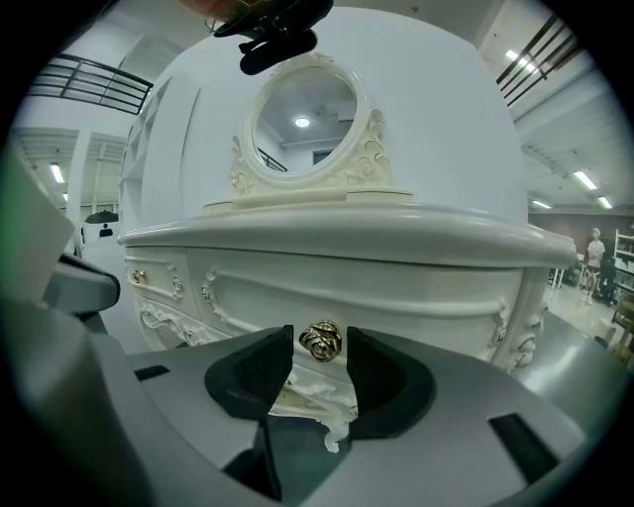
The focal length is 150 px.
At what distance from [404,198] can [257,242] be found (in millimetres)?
361

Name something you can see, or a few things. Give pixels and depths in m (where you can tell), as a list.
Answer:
- oval mirror (304, 115)
- white dressing table (327, 248): 0.088 m

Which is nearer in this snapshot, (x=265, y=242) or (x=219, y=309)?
(x=265, y=242)

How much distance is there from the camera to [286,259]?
4.35 inches

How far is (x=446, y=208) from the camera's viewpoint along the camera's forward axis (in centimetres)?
6.4

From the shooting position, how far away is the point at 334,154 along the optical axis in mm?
442

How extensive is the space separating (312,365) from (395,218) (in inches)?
5.95

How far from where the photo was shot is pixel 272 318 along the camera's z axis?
133 mm

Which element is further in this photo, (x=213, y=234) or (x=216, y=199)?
(x=216, y=199)

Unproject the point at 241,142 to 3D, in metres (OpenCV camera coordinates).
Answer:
(-0.337, -0.489, 0.514)

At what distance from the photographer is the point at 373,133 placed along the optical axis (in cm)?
40.2

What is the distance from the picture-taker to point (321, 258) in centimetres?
10.0

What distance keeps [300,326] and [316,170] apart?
1.608ft

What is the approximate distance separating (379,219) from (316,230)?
35 millimetres

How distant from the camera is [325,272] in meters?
0.102

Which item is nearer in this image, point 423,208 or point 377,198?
point 423,208

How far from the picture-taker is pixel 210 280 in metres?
0.154

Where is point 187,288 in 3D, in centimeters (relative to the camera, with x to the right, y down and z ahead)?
(-20.0, 5.2, 18.2)
